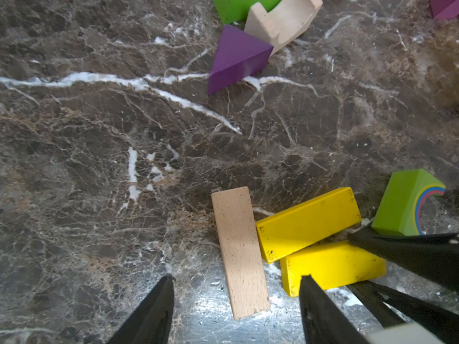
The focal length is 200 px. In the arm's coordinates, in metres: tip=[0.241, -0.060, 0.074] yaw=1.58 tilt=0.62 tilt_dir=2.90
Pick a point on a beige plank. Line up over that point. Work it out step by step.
Beige plank: pixel (246, 281)
Where the gripper would land: (223, 257)
Error right in the picture ≈ 0.018 m
Error up in the picture ≈ -0.017 m
Picture right, in the arm's axes = (cos(yaw), sin(yaw)) = (cos(1.58), sin(1.58)) = (-0.009, 1.000)
Picture up, in the arm's axes = (-sin(yaw), cos(yaw)) = (-1.000, -0.009)
Move = error right × picture right + error up × picture up = 0.018 × (-0.009, 1.000) + (-0.017) × (-1.000, -0.009) = (0.017, 0.018) m
Goal = tip + move = (0.241, -0.060) + (0.017, 0.018) = (0.258, -0.042) m
Length of the move = √(0.017² + 0.018²) = 0.025 m
Lined up already (within 0.02 m)? 0.025 ≥ 0.02, so no
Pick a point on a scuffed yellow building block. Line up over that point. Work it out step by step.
Scuffed yellow building block: pixel (293, 229)
Where the gripper would land: (223, 257)
Error right in the picture ≈ 0.056 m
Error up in the picture ≈ 0.017 m
Picture right, in the arm's axes = (cos(yaw), sin(yaw)) = (cos(1.58), sin(1.58)) = (-0.009, 1.000)
Picture up, in the arm's axes = (-sin(yaw), cos(yaw)) = (-1.000, -0.009)
Move = error right × picture right + error up × picture up = 0.056 × (-0.009, 1.000) + 0.017 × (-1.000, -0.009) = (-0.018, 0.056) m
Goal = tip + move = (0.241, -0.060) + (-0.018, 0.056) = (0.223, -0.004) m
Length of the move = √((-0.018)² + 0.056²) = 0.059 m
Lined up already (within 0.02 m)? 0.059 ≥ 0.02, so no
